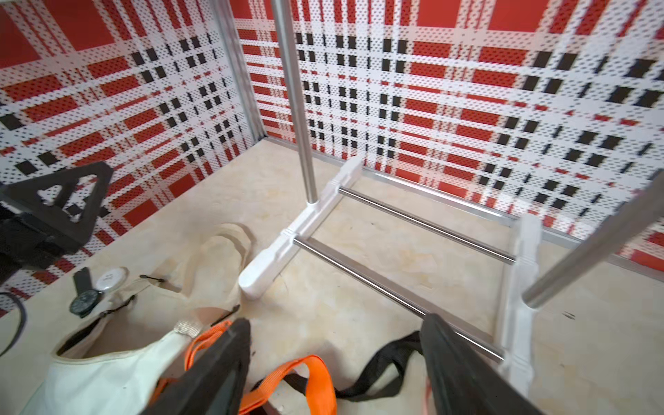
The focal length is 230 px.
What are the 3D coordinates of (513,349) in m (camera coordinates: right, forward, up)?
(0.227, 0.295, -0.172)

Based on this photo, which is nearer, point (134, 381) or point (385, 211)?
point (134, 381)

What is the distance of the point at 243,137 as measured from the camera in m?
0.795

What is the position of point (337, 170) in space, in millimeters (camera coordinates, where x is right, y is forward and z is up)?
(8, 642, 86)

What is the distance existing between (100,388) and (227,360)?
267 mm

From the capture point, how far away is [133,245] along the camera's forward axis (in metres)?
0.499

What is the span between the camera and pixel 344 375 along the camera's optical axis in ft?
1.062

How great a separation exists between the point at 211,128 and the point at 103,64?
25.3 centimetres

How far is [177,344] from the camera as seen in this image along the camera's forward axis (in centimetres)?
24.1

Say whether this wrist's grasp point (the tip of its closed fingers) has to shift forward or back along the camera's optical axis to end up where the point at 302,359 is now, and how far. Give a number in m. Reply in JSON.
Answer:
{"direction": "forward", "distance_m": 0.204}

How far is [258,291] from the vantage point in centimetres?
39.6

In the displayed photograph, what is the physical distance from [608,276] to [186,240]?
0.800m

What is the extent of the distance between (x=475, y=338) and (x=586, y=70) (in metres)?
0.401

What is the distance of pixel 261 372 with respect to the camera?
1.083ft

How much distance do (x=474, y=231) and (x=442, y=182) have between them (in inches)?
6.10

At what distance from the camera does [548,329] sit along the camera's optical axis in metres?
0.349

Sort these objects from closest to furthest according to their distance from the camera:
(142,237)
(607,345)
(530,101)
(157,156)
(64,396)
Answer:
(64,396) < (607,345) < (530,101) < (142,237) < (157,156)

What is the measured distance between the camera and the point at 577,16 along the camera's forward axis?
0.318 m

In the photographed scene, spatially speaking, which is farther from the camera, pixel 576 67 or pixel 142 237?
pixel 142 237

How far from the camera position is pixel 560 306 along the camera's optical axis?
1.217ft

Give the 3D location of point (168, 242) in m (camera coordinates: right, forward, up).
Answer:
(-0.357, 0.500, -0.077)

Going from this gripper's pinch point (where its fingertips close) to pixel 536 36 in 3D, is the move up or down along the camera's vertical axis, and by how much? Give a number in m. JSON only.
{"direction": "up", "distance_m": 0.287}

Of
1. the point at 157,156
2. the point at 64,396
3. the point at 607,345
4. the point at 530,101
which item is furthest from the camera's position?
the point at 157,156

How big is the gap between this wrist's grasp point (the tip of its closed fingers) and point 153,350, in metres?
0.251

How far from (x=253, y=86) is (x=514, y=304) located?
79.9cm

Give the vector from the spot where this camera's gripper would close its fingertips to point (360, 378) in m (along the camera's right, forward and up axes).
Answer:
(0.034, 0.219, -0.169)
